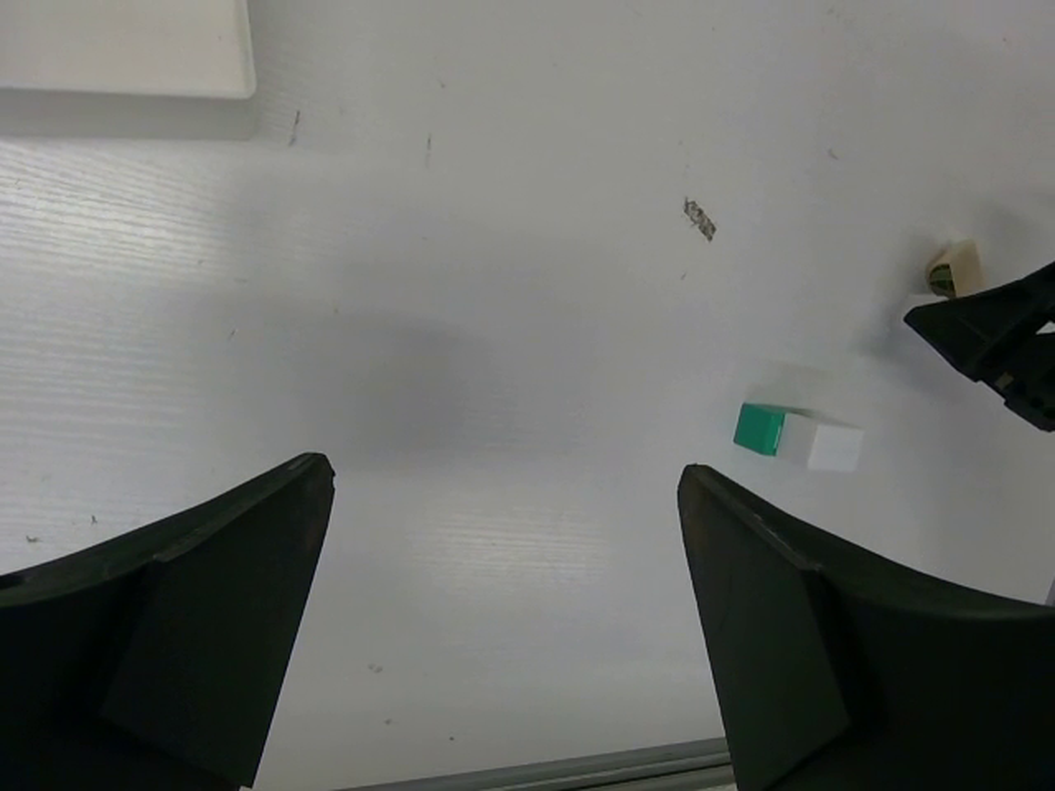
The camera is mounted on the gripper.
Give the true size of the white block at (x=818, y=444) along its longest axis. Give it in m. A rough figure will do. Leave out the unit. 0.05
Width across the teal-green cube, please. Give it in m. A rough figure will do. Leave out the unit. 0.03
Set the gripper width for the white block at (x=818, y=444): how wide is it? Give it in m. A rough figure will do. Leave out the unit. 0.03
